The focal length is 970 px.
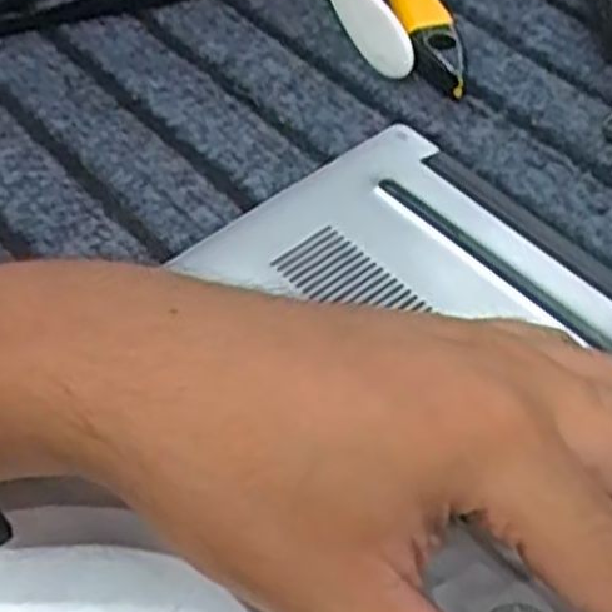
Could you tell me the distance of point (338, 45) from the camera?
0.40 meters

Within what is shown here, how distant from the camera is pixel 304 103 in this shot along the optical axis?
0.38 meters

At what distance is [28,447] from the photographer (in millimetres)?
203

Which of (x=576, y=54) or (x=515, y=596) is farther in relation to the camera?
(x=576, y=54)

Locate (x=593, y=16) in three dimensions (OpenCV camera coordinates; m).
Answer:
(0.118, -0.119, 0.396)

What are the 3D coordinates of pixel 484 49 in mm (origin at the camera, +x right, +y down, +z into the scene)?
(74, -105, 397)

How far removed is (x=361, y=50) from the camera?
1.265 feet

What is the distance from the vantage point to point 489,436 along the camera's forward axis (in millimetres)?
178

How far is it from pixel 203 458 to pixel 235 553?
0.02 metres

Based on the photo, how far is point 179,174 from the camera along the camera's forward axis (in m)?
0.35

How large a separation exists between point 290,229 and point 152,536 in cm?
10.7

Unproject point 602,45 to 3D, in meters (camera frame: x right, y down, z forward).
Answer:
(0.119, -0.104, 0.385)

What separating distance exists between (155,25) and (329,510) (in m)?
0.28

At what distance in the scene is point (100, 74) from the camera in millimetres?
390

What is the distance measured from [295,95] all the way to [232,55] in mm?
38

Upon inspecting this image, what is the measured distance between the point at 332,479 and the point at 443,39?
24.3 centimetres

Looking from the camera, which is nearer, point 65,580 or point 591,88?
point 65,580

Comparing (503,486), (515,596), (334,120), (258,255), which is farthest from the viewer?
(334,120)

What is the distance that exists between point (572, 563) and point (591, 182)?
0.20 m

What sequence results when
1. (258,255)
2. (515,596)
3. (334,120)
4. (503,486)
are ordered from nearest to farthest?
(503,486), (515,596), (258,255), (334,120)

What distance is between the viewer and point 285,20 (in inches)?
16.22

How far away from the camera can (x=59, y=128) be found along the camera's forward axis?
14.58 inches

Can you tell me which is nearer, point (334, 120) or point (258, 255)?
point (258, 255)
